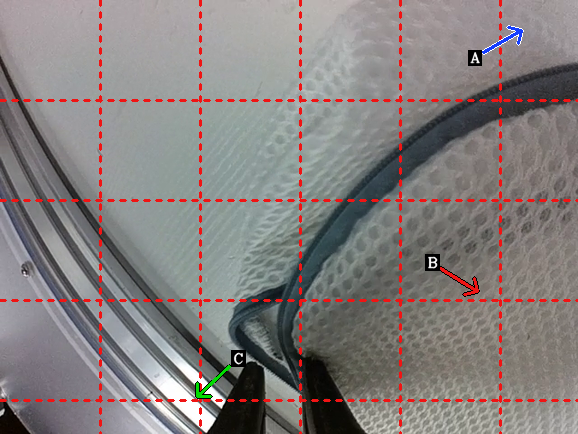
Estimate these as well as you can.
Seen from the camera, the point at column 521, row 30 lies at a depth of 8cm.
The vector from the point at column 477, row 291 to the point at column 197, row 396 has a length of 15cm.
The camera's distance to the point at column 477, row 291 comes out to 9cm.
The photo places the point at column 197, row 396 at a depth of 15cm.
